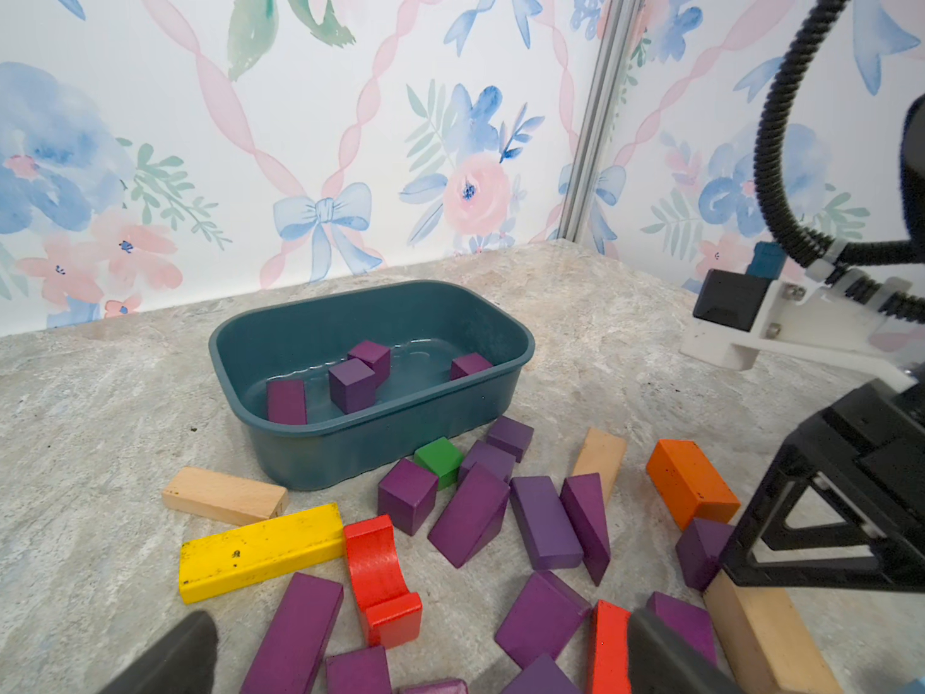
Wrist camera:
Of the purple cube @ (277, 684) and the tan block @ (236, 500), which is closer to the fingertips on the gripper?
purple cube
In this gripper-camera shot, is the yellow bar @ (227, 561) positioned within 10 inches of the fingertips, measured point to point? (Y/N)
Y
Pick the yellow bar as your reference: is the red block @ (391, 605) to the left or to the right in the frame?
right
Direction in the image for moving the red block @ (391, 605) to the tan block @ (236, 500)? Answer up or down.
up
